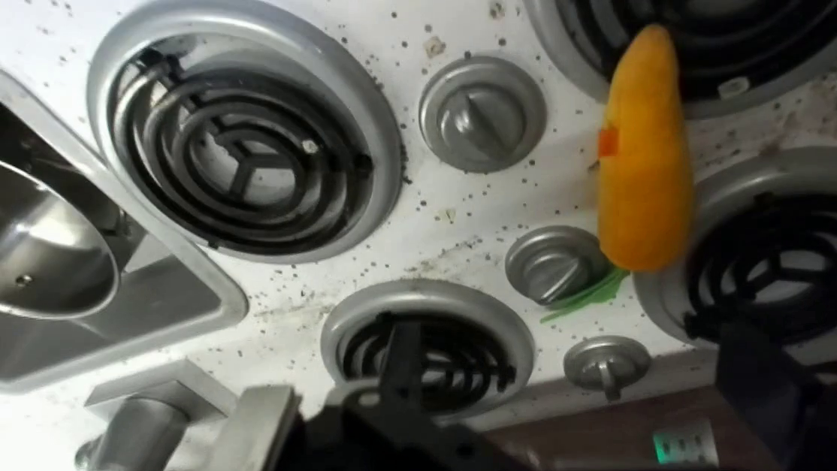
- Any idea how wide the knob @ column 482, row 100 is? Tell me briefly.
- Roughly 5.3 cm.
